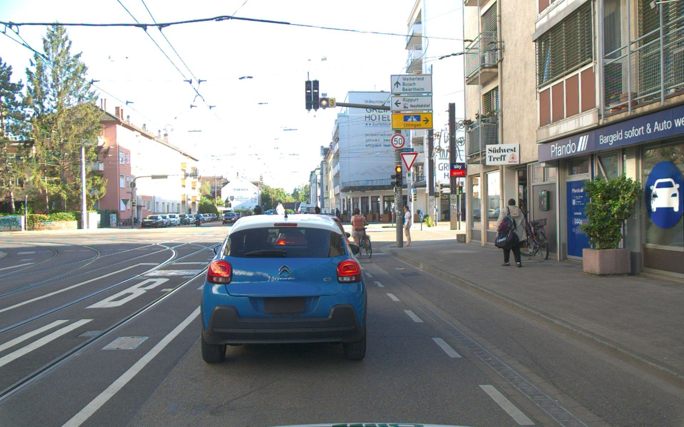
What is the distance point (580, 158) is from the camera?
14142 mm

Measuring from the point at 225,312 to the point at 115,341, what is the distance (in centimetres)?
227

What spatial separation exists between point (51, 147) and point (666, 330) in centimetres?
7293

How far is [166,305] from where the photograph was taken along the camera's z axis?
31.2 feet

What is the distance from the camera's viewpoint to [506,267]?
13.7 m

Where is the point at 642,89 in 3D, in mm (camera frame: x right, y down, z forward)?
(5853, -2293, 11435)

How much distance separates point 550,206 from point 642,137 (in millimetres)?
5308

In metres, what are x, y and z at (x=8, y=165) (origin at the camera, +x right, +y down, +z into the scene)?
(-34.03, -4.24, 57.64)

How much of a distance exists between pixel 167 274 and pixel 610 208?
10.3 meters

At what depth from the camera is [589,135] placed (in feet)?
40.9

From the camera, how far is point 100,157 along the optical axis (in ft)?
224

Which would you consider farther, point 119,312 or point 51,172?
point 51,172

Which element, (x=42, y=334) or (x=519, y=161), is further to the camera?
(x=519, y=161)

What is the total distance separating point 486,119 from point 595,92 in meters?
7.20

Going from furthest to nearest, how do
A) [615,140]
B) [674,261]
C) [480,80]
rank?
[480,80], [615,140], [674,261]

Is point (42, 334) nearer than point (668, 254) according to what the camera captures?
Yes

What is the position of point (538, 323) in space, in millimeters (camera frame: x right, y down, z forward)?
(2588, 1473, 7803)

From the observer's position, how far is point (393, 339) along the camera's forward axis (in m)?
7.08

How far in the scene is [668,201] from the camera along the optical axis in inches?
422

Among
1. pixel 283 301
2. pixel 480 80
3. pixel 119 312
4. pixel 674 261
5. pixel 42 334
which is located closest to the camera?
pixel 283 301

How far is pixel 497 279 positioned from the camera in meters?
11.7

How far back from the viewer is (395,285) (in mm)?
12442

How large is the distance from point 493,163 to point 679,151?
18.0ft
